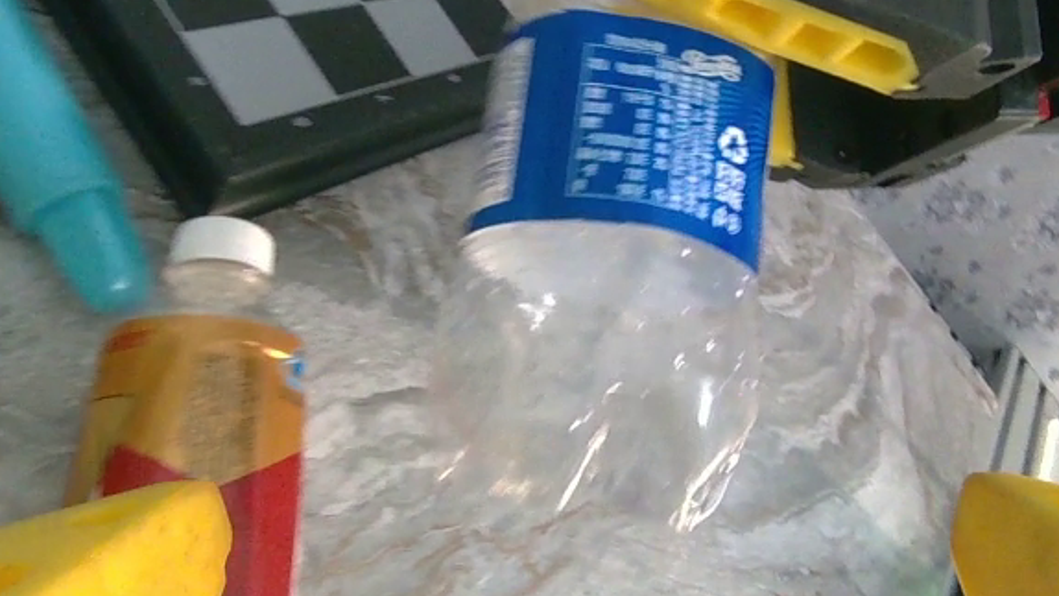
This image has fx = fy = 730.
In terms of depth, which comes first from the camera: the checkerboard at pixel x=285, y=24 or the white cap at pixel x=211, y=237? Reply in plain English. The white cap.
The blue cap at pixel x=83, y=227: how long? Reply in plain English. About 0.038 m.
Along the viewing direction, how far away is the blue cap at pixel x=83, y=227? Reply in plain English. It's about 0.223 m away.
